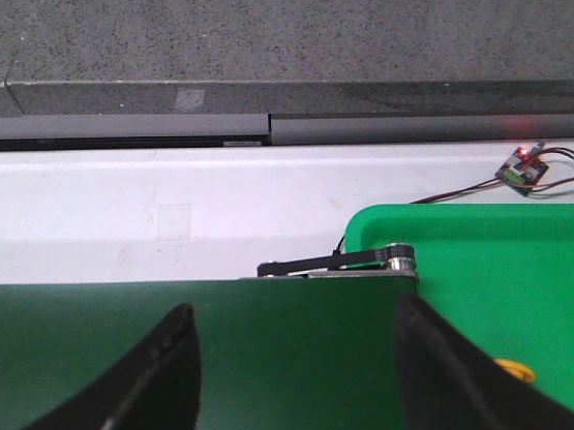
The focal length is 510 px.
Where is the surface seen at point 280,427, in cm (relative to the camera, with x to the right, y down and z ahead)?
(-0.4, 12.7, 31.2)

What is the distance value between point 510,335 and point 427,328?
357 millimetres

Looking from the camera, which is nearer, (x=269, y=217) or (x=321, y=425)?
(x=321, y=425)

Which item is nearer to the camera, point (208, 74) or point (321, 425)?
point (321, 425)

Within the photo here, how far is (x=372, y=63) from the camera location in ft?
1.449

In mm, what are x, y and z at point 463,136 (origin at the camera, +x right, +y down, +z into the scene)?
(180, -80, 517)

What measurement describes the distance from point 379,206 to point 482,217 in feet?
0.285

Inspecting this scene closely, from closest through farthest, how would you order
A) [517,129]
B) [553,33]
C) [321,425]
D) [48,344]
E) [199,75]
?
1. [321,425]
2. [48,344]
3. [199,75]
4. [553,33]
5. [517,129]

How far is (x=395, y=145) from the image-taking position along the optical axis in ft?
1.686

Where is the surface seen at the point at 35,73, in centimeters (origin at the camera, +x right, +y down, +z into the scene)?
(-21.2, -11.9, 43.1)

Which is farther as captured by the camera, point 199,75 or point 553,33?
point 553,33

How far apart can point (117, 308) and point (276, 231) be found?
6.23 inches

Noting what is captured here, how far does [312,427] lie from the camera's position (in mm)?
312

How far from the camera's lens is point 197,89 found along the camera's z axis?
433 mm

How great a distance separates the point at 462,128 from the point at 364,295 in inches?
9.46

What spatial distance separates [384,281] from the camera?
36.0cm

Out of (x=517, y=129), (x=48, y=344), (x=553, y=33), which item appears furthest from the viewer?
(x=517, y=129)

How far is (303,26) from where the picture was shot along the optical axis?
467 mm

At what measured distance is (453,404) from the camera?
0.260 feet

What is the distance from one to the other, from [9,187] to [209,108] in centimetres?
20.6

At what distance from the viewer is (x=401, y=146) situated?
0.513m

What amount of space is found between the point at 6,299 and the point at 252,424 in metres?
0.188

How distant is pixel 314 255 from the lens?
17.39 inches
